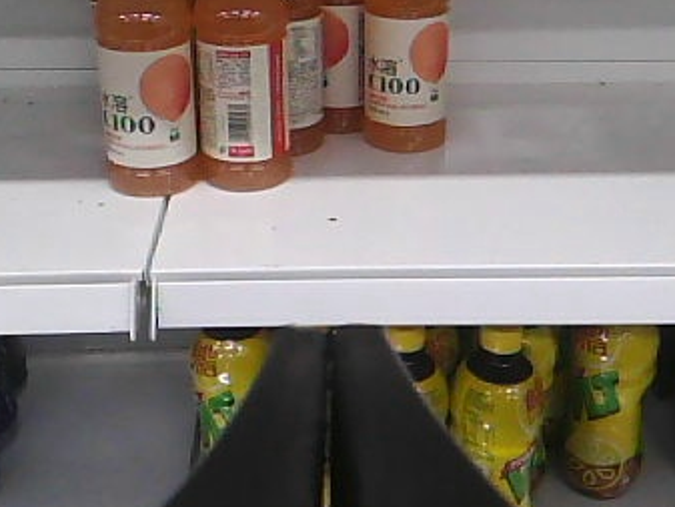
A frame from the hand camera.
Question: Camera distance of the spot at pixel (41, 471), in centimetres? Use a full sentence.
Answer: The range from the camera to the spot at pixel (41, 471) is 88.2 centimetres.

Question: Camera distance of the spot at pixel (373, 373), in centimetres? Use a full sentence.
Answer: The range from the camera to the spot at pixel (373, 373) is 10.5 centimetres.

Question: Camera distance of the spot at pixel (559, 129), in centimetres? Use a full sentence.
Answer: The range from the camera to the spot at pixel (559, 129) is 78.7 centimetres.

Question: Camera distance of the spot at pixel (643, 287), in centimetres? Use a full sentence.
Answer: The range from the camera to the spot at pixel (643, 287) is 59.2 centimetres.

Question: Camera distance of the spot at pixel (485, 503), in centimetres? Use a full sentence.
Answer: The range from the camera to the spot at pixel (485, 503) is 8.2 centimetres.

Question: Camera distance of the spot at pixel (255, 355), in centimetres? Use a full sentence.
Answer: The range from the camera to the spot at pixel (255, 355) is 75.7 centimetres.

